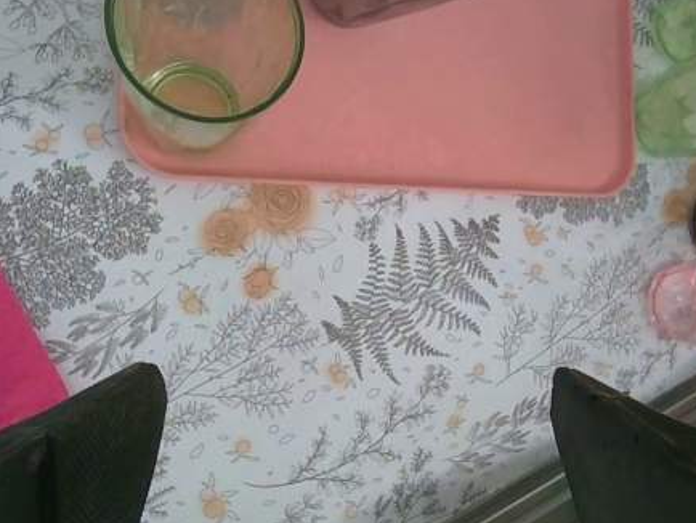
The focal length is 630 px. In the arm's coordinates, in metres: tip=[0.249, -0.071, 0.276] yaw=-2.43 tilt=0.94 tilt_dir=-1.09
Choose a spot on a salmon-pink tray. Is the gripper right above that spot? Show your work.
Salmon-pink tray: pixel (501, 89)
Where the gripper would land: (235, 341)
Offset right in the image ≈ 0.193 m
Offset up in the image ≈ 0.184 m
Image right, in the arm's axes = (cos(yaw), sin(yaw)) = (cos(-2.43), sin(-2.43)) = (-0.757, -0.653)
Image up, in the arm's axes = (-sin(yaw), cos(yaw)) = (0.653, -0.757)
Move = offset right · image right + offset up · image up = 0.193 · (-0.757, -0.653) + 0.184 · (0.653, -0.757) = (-0.026, -0.265) m
New position = tip + move = (0.249, -0.071) + (-0.026, -0.265) = (0.223, -0.336) m
Distance to move = √((-0.026)² + (-0.265)²) = 0.266 m
Lined up (within 0.02 m)? 0.266 ≥ 0.02, so no
